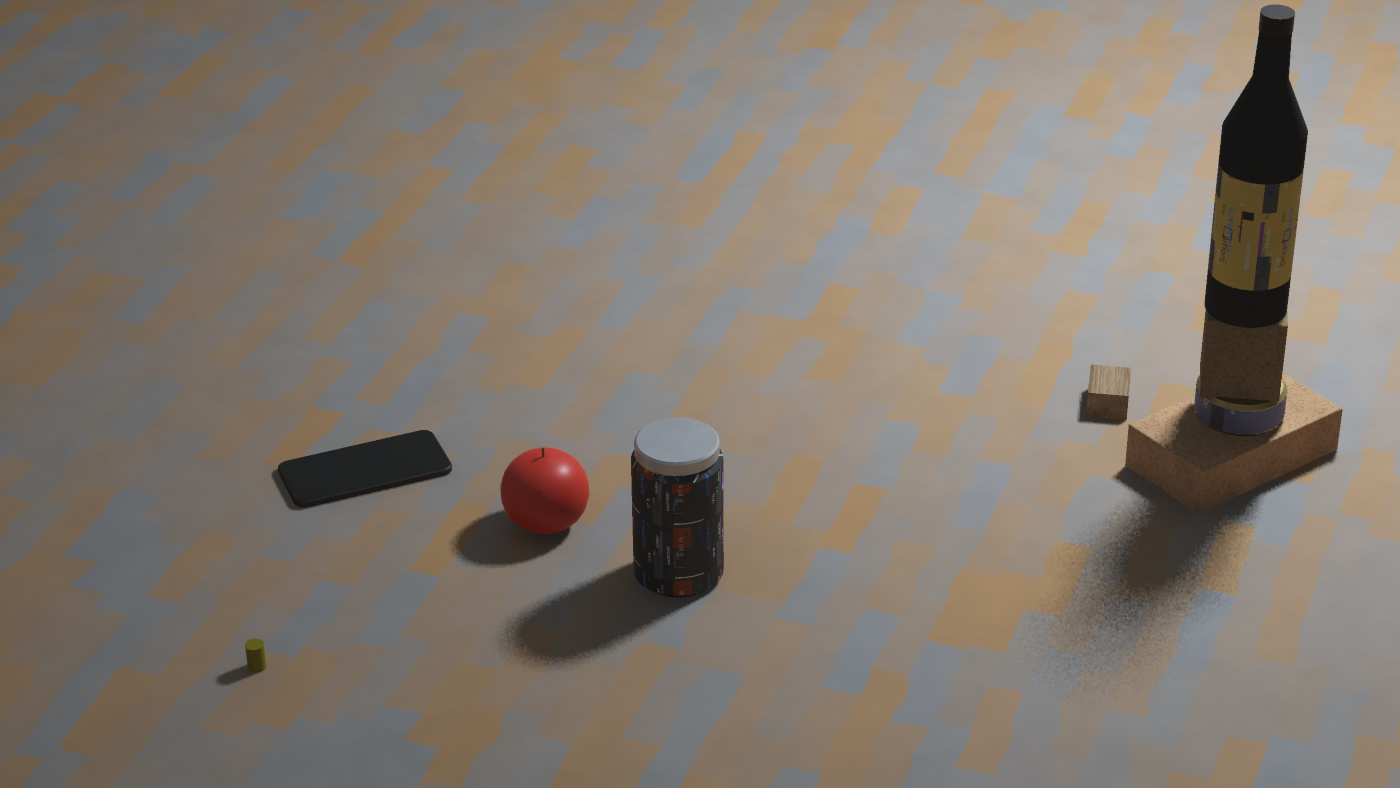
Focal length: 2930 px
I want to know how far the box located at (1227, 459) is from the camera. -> 2.72 m.
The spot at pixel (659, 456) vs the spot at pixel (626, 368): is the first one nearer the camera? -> Yes.
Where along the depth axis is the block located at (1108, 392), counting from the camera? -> 2.86 m.
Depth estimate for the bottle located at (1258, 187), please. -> 2.61 m.
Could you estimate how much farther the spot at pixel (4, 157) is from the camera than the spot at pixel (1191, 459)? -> 0.62 m.
